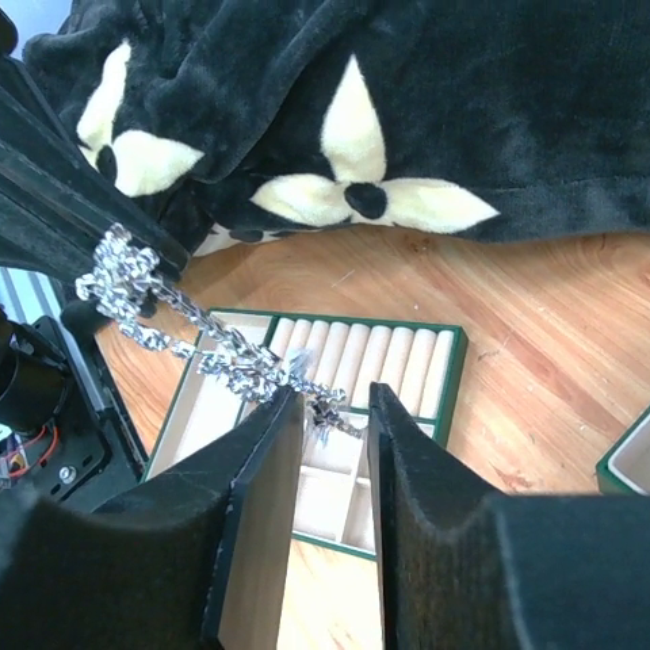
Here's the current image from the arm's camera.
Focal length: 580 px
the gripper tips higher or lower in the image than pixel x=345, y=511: higher
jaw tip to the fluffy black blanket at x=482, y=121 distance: 23.2cm
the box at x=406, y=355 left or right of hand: right
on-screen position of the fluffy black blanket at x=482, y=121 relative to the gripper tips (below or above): above
